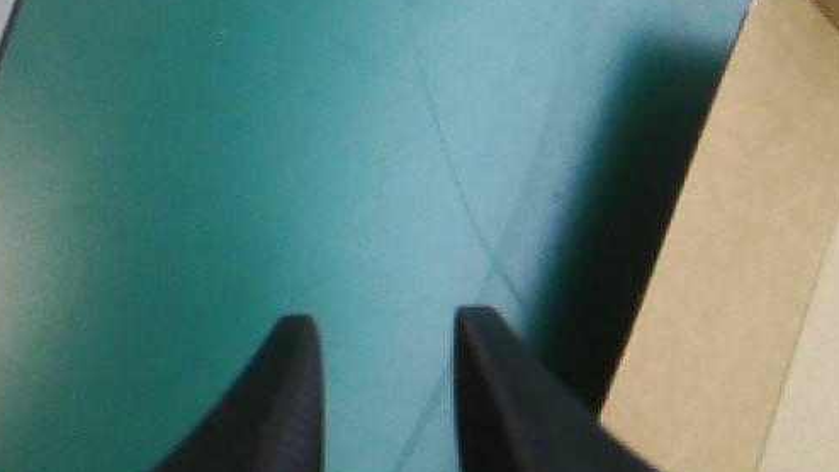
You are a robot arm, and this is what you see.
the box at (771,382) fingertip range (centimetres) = 26
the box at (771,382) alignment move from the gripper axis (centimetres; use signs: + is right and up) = (15, -13)
